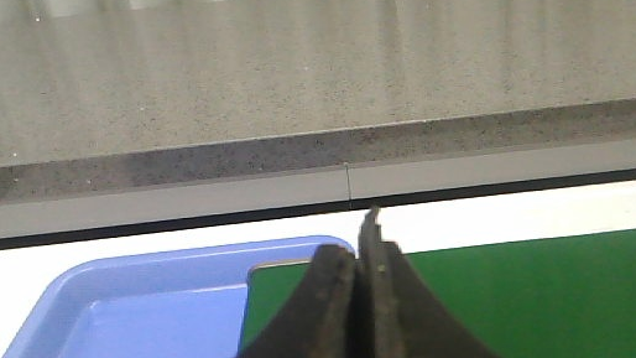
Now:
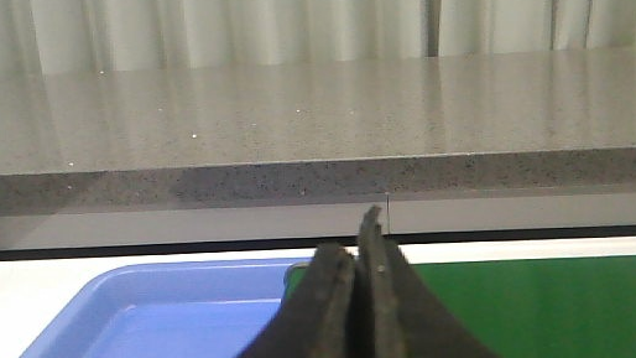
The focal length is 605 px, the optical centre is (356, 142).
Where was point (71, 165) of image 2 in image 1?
[14, 156]
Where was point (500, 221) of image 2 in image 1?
[458, 180]
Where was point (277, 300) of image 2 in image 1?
[243, 285]
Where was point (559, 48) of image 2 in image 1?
out of view
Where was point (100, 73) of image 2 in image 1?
[36, 21]
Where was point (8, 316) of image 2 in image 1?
out of view
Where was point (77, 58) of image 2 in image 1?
[8, 6]
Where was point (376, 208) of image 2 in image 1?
[336, 179]
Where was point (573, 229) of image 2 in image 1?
[529, 183]
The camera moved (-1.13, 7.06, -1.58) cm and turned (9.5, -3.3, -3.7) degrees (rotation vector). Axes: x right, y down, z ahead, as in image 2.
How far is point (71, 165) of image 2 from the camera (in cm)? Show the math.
Same point in image 1: (14, 156)
Lens distortion: small
Corrected for the turn = (14, 156) rotated by (-9.5, 3.3, 3.7) degrees = (51, 235)
Disparity in y = 235 - 165 = 70 px
Pixels from centre = 235 - 142 = 93 px
Depth = (focal length × move down - pixels from centre × move ahead) / disparity = (605 × 7.06 - 93 × (-1.58)) / 70 = (4271.3 - (-146.94)) / 70 = 4418.24 / 70 = 63.1 cm
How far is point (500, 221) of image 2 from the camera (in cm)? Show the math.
Same point in image 1: (458, 180)
Lens distortion: small
Corrected for the turn = (458, 180) rotated by (-9.5, 3.3, 3.7) degrees = (491, 292)
Disparity in y = 292 - 221 = 71 px
Pixels from centre = 292 - 142 = 150 px
Depth = (focal length × move down - pixels from centre × move ahead) / disparity = (605 × 7.06 - 150 × (-1.58)) / 71 = (4271.3 - (-237)) / 71 = 4508.3 / 71 = 63.5 cm
